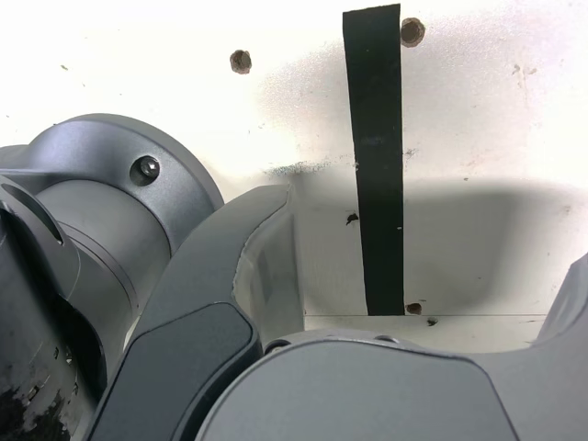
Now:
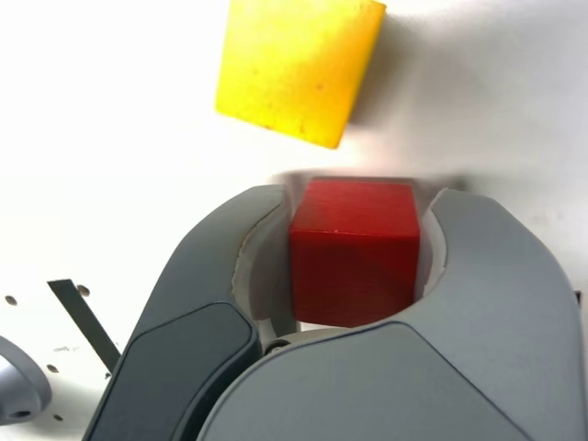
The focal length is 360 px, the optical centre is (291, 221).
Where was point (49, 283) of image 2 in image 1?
[345, 16]
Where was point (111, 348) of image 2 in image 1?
[391, 163]
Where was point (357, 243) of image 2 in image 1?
out of view
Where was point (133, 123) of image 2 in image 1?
out of view
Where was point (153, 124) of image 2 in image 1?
out of view
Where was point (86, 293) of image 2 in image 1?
[414, 39]
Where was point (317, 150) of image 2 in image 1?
out of view
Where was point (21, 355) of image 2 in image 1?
[210, 179]
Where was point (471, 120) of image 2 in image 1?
out of view
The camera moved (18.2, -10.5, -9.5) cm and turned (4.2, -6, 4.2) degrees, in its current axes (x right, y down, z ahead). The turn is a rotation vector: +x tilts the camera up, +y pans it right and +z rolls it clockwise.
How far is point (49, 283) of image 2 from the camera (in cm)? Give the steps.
In image 1: (345, 16)
Lens distortion: small
With the camera's turn undone = (345, 16) rotated by (-4.2, 6, -4.2) degrees = (367, 42)
Disparity in x = 367 − 49 = 318 px
Pixels from centre = 367 − 291 = 76 px
Depth = (focal length × move right − pixels from centre × move ahead) / disparity = (360 × 18.2 − 76 × (-9.5)) / 318 = (6552 − (-722)) / 318 = 7274 / 318 = 22.9 cm
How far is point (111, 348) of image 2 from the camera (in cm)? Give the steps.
In image 1: (391, 163)
Lens distortion: small
With the camera's turn undone = (391, 163) rotated by (-4.2, 6, -4.2) degrees = (428, 180)
Disparity in x = 428 − 111 = 317 px
Pixels from centre = 428 − 291 = 137 px
Depth = (focal length × move right − pixels from centre × move ahead) / disparity = (360 × 18.2 − 137 × (-9.5)) / 317 = (6552 − (-1301.5)) / 317 = 7853.5 / 317 = 24.8 cm
